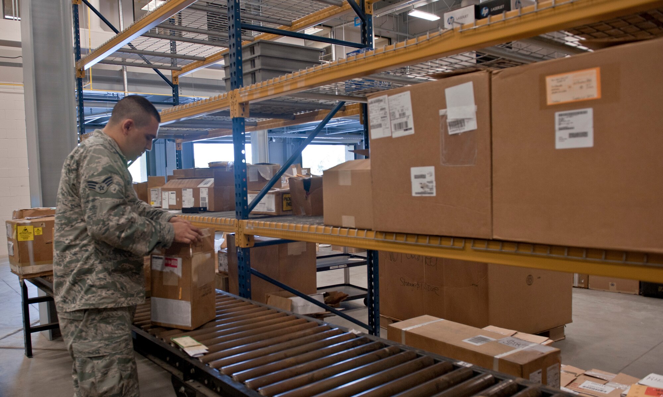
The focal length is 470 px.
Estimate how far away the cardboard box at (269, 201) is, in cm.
347.5
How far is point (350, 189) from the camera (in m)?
2.221
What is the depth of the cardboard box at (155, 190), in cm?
519.9
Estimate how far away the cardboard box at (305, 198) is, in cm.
328.3
